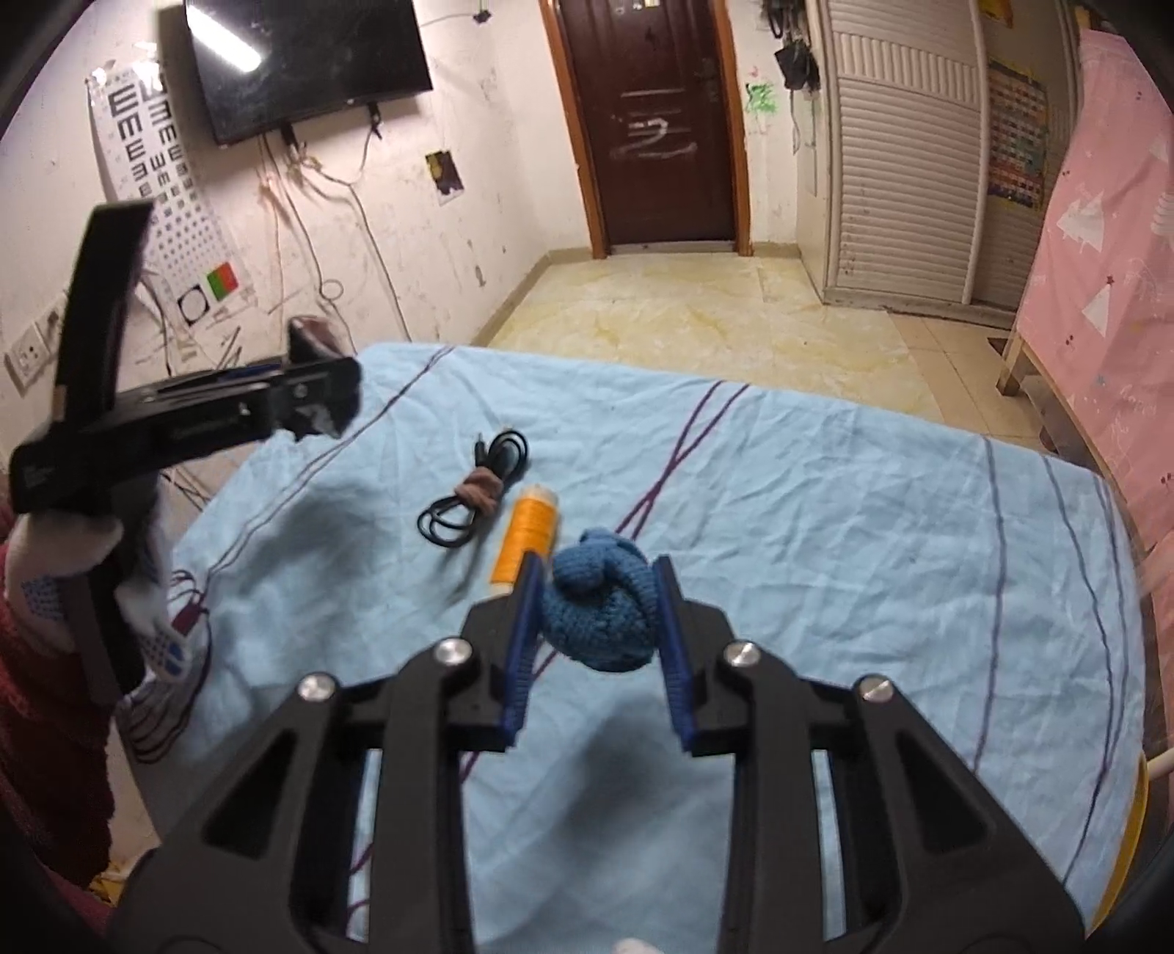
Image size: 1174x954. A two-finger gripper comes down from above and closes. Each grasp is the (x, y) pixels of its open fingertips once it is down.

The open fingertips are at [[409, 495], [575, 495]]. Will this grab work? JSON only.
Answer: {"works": false, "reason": "blocked"}

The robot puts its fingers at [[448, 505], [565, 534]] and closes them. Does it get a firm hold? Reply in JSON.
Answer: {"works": false, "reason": "slips"}

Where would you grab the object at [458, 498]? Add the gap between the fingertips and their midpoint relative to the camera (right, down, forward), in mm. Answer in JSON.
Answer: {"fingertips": [[416, 558], [534, 434]], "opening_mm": 89, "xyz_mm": [-56, 14, 211]}

